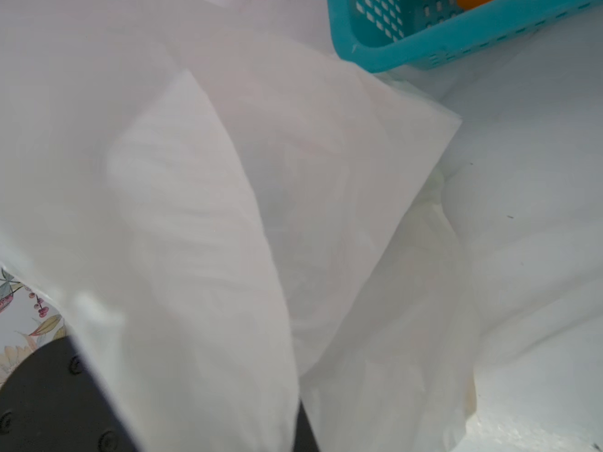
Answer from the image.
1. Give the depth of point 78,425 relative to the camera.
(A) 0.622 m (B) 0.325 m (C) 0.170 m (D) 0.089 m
D
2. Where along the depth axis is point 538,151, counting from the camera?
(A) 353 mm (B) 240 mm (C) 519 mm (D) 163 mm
B
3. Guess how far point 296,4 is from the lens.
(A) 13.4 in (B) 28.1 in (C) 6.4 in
A
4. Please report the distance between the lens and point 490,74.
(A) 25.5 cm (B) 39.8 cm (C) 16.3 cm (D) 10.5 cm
A
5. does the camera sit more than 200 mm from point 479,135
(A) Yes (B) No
A
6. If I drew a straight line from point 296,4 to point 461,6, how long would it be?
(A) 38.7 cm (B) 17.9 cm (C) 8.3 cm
B
